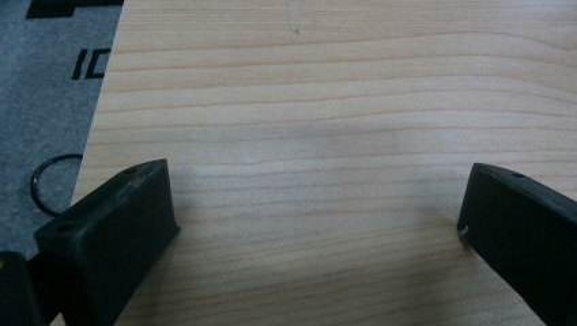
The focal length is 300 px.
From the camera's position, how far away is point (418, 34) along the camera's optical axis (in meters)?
0.134

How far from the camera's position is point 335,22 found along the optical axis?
136 mm

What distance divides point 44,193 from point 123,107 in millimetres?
752

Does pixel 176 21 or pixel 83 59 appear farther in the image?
pixel 83 59

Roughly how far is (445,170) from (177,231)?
96 millimetres

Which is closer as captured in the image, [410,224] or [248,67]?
[410,224]

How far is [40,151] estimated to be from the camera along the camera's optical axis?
716 mm

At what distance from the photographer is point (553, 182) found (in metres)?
0.105

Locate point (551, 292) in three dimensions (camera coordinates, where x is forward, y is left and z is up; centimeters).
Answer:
(6.1, -5.5, -2.7)

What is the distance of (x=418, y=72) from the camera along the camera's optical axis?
12.5 centimetres

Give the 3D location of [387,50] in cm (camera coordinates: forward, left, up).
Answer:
(13.0, -4.3, 5.0)

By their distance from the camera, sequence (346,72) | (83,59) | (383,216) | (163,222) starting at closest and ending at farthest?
(163,222), (383,216), (346,72), (83,59)

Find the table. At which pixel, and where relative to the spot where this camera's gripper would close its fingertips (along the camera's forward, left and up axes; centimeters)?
[327, 87], offset (0.8, -0.6, 3.9)

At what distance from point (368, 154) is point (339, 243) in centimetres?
3.5

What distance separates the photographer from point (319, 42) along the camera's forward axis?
0.430 ft

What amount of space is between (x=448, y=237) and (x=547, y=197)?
0.124 ft

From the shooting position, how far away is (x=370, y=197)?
0.335 feet

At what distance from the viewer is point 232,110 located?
0.381 feet
